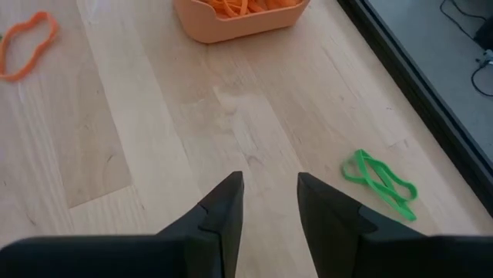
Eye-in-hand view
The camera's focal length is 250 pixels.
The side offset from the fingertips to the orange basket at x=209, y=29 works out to 4.7 cm left.
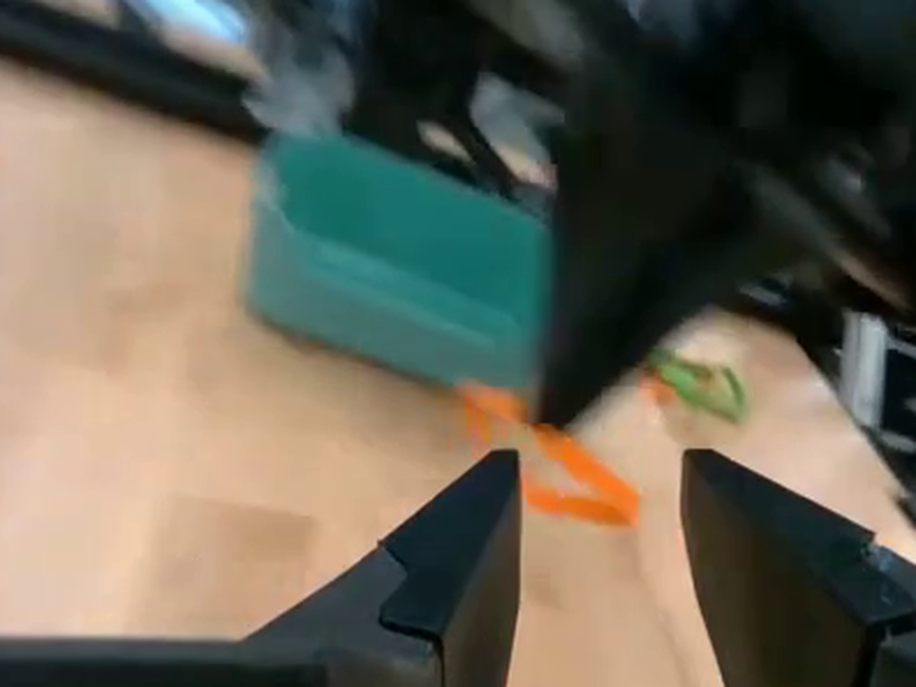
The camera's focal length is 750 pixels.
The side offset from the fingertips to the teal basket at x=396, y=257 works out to 8.6 cm left.
